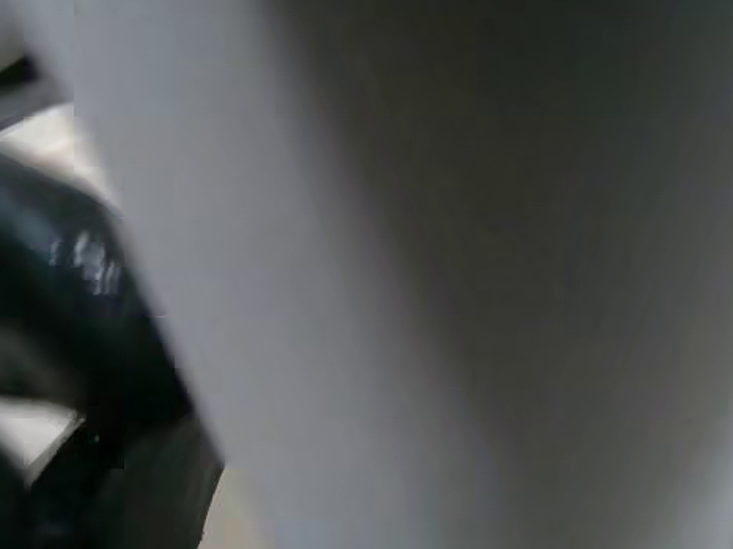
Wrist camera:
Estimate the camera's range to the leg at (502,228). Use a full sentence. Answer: In camera coordinates, the leg at (502,228) has a depth of 47 mm.
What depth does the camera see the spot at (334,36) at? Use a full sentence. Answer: By my estimate, the spot at (334,36) is 45 mm from the camera.
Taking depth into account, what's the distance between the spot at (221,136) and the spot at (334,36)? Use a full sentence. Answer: Measured in 3D, the distance from the spot at (221,136) to the spot at (334,36) is 12 mm.
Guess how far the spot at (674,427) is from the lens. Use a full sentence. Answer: The camera is separated from the spot at (674,427) by 54 mm.
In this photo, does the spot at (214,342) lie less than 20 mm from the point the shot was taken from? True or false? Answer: False.
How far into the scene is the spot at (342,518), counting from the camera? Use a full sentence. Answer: Relative to the camera, the spot at (342,518) sits at a depth of 60 mm.
